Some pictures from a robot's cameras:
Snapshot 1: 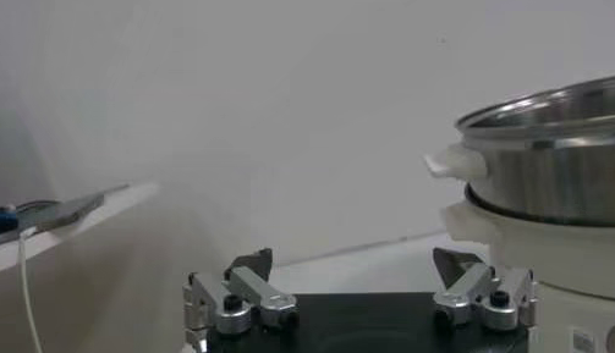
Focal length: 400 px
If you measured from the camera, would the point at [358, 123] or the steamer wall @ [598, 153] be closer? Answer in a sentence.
Pretty sure it's the steamer wall @ [598, 153].
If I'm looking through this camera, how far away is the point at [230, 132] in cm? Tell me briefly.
72.5 cm or so.
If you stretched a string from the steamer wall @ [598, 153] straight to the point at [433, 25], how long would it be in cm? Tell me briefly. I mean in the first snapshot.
46.3 cm or so.
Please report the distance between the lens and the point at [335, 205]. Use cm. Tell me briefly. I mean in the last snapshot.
Maybe 72.4 cm.
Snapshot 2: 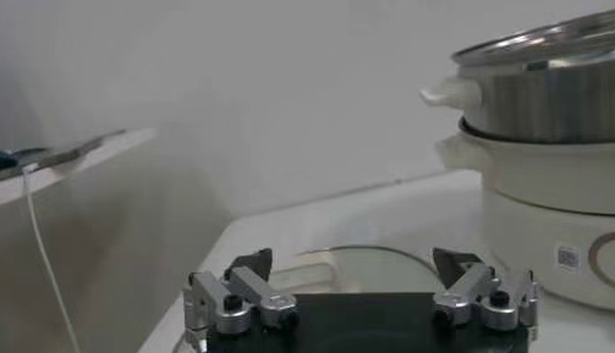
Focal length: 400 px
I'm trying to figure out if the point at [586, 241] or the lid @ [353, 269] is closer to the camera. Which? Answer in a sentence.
The point at [586, 241] sits closer.
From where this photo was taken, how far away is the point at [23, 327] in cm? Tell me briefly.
Estimated at 95.4 cm.
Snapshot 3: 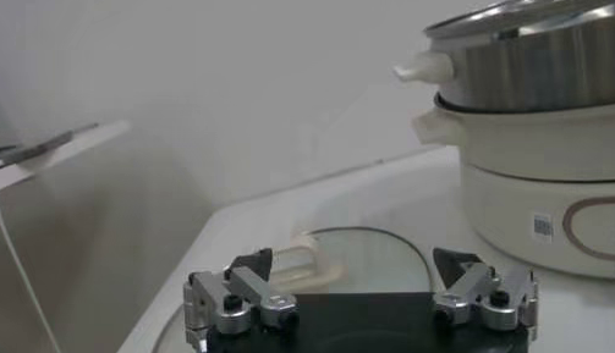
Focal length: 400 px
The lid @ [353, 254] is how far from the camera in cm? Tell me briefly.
Approximately 46.3 cm.
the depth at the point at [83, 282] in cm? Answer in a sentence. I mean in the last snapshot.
The point at [83, 282] sits about 86.9 cm away.
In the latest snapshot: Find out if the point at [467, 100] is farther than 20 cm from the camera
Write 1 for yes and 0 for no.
1
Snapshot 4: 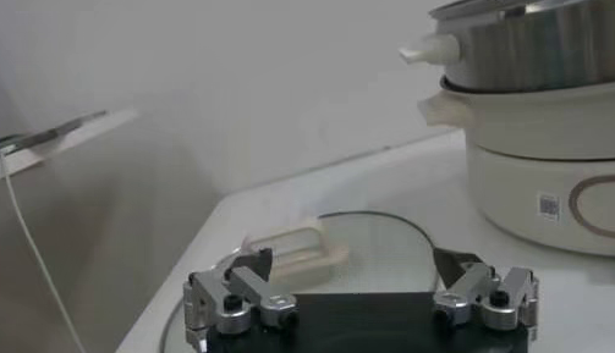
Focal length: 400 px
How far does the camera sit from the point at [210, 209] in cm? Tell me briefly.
Around 80.6 cm.
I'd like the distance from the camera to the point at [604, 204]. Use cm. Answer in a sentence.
Its depth is about 27.0 cm.
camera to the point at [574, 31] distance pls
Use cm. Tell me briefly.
Close to 24.1 cm.
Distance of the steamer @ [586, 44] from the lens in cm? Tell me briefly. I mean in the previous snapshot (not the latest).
Roughly 23.4 cm.
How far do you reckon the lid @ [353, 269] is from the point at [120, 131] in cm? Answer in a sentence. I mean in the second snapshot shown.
They're about 52.5 cm apart.
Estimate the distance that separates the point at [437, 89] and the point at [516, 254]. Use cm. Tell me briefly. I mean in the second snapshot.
Straight line: 16.7 cm.
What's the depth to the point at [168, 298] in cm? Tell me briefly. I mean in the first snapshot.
Around 80.9 cm.
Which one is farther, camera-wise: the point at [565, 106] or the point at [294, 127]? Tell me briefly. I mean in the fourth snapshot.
Farther: the point at [294, 127]
